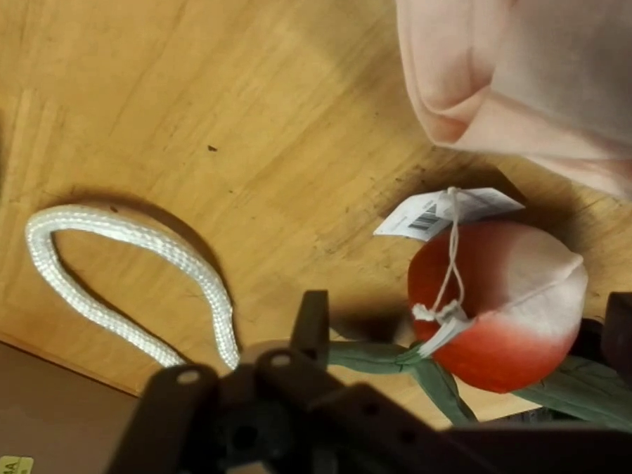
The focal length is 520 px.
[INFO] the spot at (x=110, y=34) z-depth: 23 cm
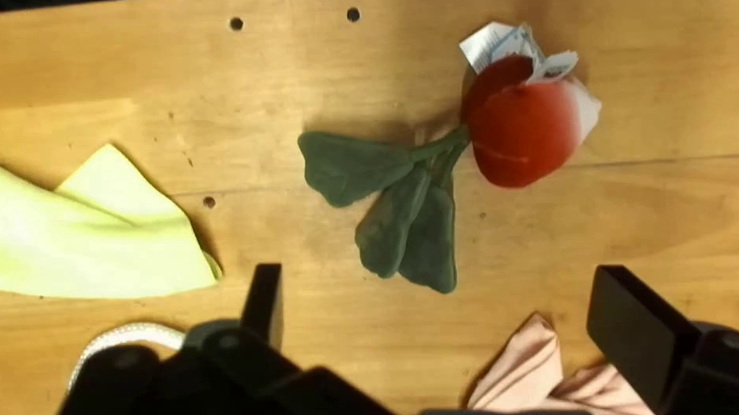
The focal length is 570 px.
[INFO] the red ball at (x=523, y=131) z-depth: 33 cm
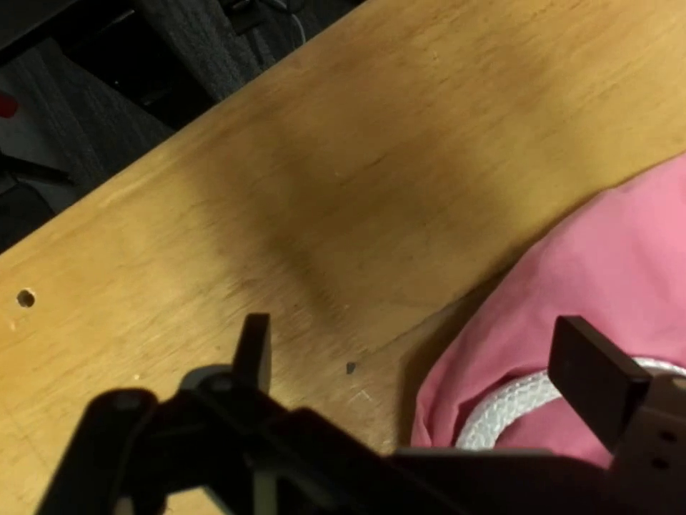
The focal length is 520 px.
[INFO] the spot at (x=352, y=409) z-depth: 26 cm
